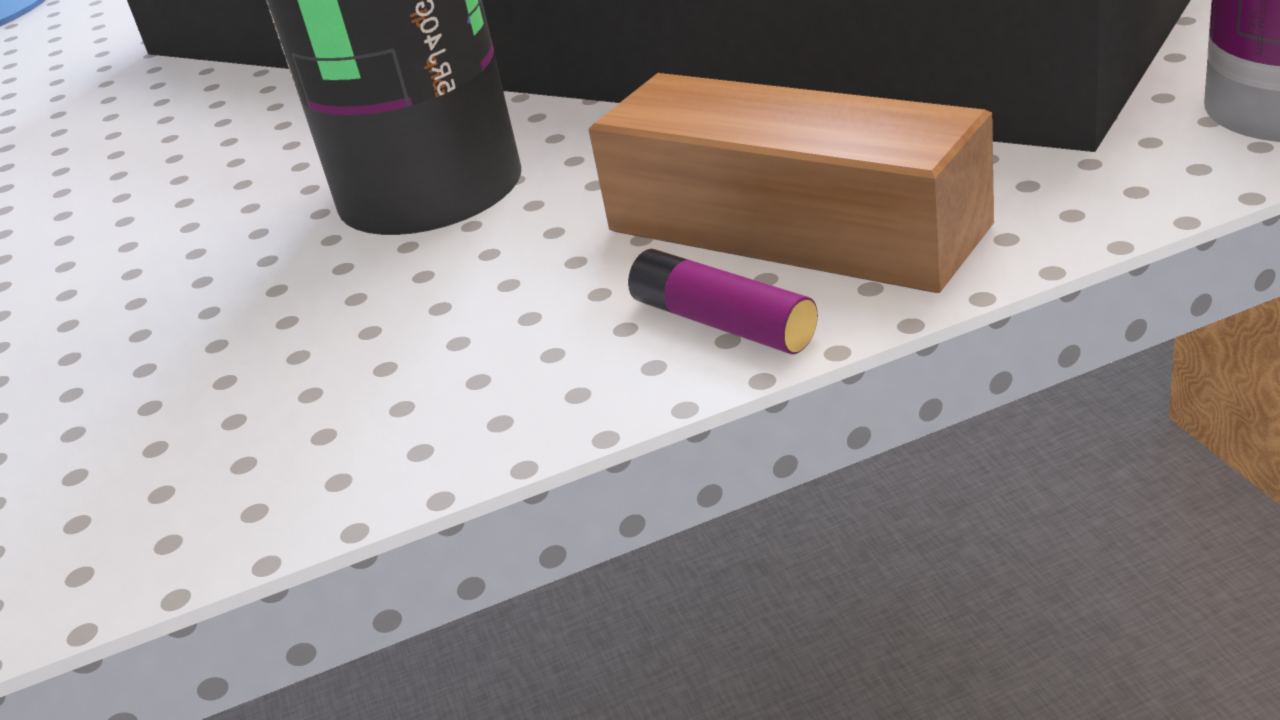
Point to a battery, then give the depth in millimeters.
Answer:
[724,300], 330 millimeters

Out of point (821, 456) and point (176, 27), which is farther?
point (176, 27)

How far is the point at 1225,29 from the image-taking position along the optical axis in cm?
36.8

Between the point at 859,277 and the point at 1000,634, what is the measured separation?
3.256ft

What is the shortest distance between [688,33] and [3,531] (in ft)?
0.80

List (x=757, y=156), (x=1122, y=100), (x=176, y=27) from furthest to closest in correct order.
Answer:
(x=176, y=27) → (x=1122, y=100) → (x=757, y=156)

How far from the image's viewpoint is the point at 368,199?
40.7cm

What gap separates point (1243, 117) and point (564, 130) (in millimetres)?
206

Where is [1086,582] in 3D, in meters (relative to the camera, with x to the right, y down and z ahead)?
(0.424, 0.211, 1.295)

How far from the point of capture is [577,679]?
1302 millimetres

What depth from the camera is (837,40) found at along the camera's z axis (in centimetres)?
40.5

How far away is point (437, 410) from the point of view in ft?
1.09

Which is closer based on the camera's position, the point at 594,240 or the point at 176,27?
the point at 594,240

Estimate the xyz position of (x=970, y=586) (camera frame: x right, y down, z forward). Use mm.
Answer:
(319, 218, 1315)

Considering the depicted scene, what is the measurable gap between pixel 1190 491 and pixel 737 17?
111.2 centimetres

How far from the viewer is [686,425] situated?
31.2 centimetres

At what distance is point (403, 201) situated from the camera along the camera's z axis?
0.40 metres

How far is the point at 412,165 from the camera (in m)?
0.40
